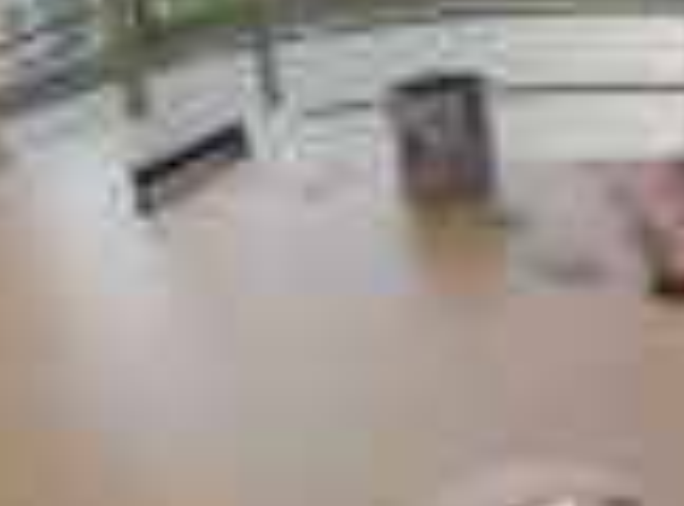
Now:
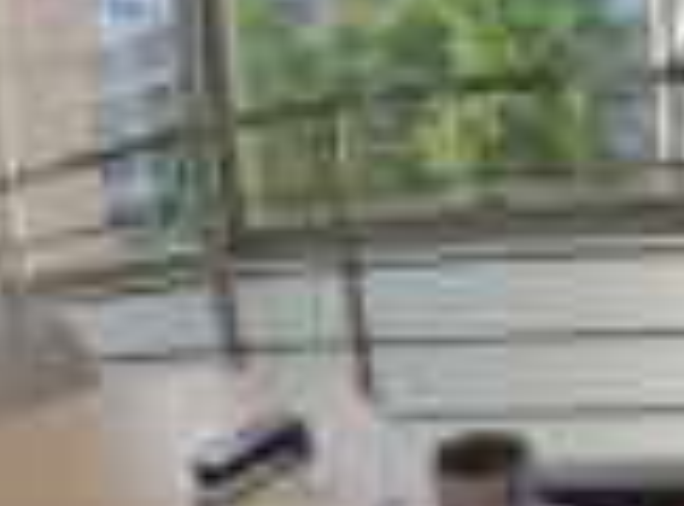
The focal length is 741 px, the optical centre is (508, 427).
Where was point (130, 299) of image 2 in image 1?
[38, 112]
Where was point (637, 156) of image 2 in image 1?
out of view
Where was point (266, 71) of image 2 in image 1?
out of view
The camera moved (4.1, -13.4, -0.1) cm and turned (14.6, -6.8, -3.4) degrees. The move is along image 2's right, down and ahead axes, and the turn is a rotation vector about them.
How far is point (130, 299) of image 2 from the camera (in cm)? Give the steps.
Same point in image 1: (38, 112)
Lens distortion: too large to triangulate
Estimated depth ≈ 211.6 cm
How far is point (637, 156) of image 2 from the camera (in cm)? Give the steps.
Same point in image 1: out of view, so can't triangulate
Estimated depth ≈ 169.8 cm
